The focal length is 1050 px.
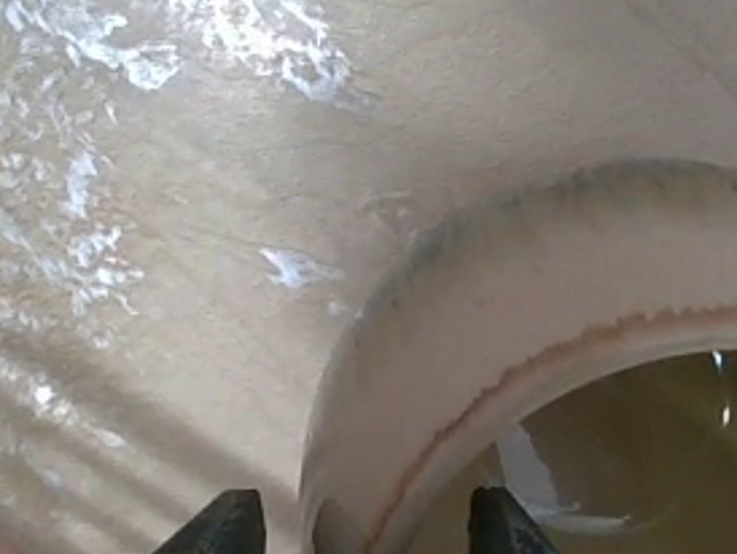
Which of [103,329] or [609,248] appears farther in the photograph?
[103,329]

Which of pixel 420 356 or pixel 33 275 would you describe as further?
pixel 33 275

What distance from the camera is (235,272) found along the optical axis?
0.20 metres

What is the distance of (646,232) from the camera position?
12.5 cm

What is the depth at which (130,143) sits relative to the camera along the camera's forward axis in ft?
0.65

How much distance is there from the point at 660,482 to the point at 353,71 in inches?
3.79

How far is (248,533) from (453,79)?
9.6 cm

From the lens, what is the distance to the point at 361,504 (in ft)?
0.40

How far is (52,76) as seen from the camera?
0.20 meters

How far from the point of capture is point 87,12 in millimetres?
192

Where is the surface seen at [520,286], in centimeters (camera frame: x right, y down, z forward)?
(1.8, 0.1, 12.4)

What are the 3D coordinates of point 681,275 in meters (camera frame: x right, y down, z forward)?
(0.035, 0.000, 0.116)

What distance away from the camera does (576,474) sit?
19.9cm

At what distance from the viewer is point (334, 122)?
19.5 cm

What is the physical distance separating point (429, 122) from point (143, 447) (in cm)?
8.7

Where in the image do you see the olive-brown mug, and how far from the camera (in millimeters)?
[625, 259], 121 millimeters

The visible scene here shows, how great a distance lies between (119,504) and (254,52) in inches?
3.77
